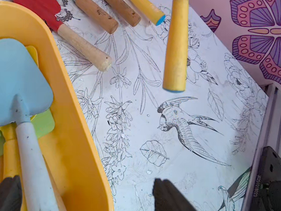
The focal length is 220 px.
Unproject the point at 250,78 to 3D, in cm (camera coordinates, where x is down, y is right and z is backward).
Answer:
(-6.7, 24.9, -59.1)

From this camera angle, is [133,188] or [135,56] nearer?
[133,188]

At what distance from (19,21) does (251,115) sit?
18.97 inches

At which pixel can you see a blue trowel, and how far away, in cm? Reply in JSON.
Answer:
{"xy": [16, 84], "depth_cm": 21.3}

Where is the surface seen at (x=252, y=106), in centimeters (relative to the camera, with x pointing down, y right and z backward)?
(-0.4, 22.7, -54.4)

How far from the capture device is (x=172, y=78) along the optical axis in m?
0.258

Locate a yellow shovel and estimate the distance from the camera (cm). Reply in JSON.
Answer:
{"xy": [176, 49], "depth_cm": 25.4}

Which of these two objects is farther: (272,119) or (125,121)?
(272,119)

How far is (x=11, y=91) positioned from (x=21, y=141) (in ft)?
0.171

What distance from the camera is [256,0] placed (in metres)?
0.547

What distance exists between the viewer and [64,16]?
0.312 metres

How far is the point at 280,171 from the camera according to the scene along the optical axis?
19.18 inches

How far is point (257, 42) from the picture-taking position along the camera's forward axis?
0.598 m

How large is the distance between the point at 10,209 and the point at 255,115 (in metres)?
0.534

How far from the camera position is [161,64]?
1.357 ft

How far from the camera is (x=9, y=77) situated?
0.690 ft

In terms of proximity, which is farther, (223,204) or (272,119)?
(272,119)

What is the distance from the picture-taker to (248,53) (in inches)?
24.55

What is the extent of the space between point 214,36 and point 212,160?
29.6 cm
